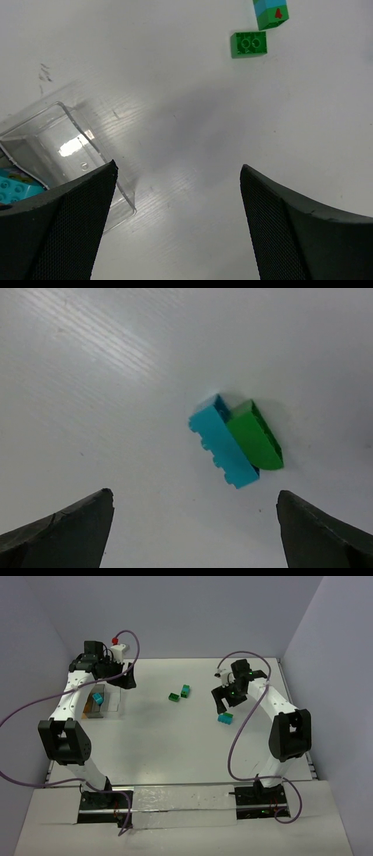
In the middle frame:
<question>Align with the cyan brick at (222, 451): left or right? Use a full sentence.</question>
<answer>Relative to the gripper, the cyan brick at (222, 451) is on the right.</answer>
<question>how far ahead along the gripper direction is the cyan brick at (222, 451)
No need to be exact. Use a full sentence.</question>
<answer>The along-axis distance from the fingertips to the cyan brick at (222, 451) works out to 6 centimeters.</answer>
